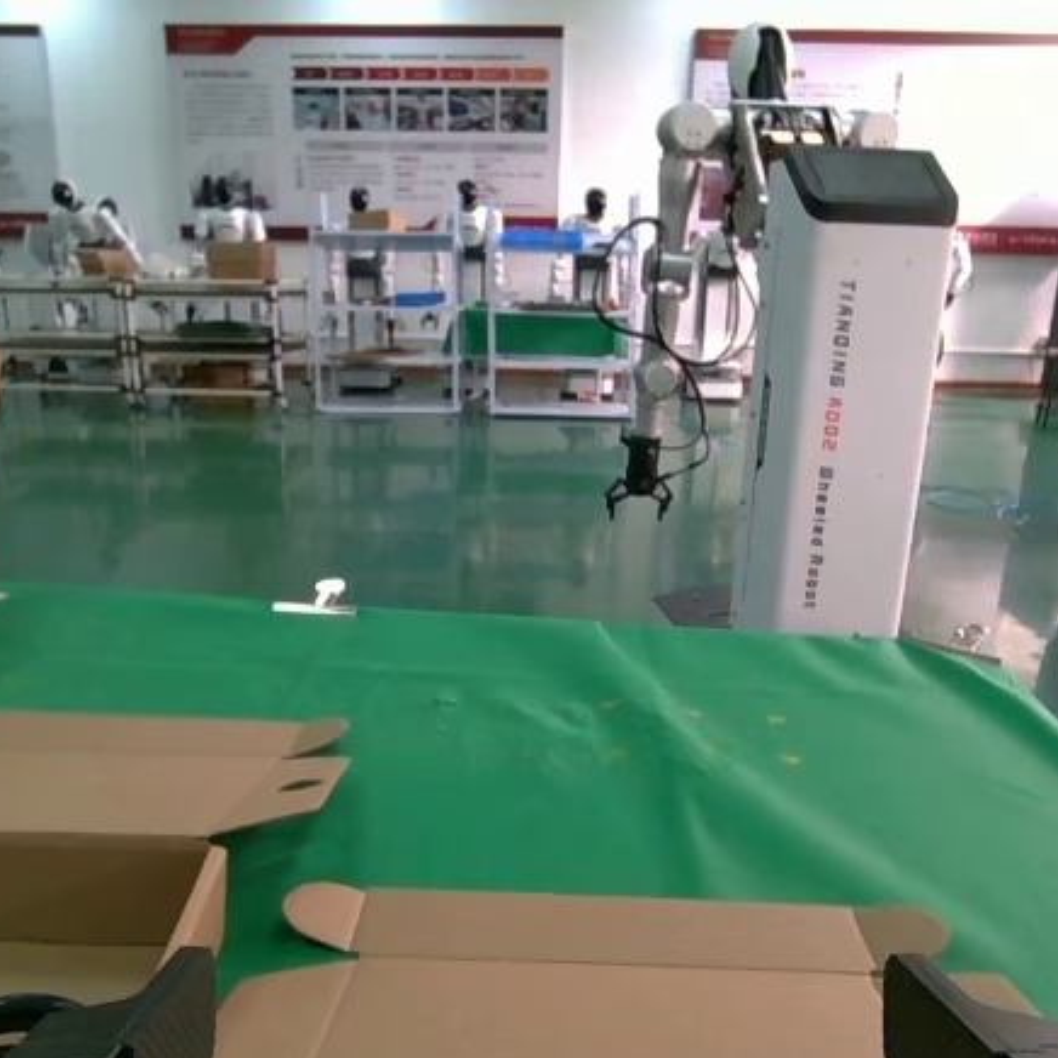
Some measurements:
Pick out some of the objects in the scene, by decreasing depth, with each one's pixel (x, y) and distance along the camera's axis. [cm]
white wall poster: [289, 117], 564.8 cm
white metal shelf: [345, 377], 561.8 cm
white humanoid robot: [74, 226], 557.2 cm
white humanoid robot: [224, 222], 548.1 cm
white humanoid robot: [355, 277], 547.4 cm
open brown cardboard box: [90, 260], 546.8 cm
open brown cardboard box: [372, 219], 537.2 cm
open brown cardboard box: [226, 260], 532.0 cm
white humanoid robot: [586, 275], 515.2 cm
white humanoid robot: [481, 226], 511.9 cm
white humanoid robot: [850, 243], 145.5 cm

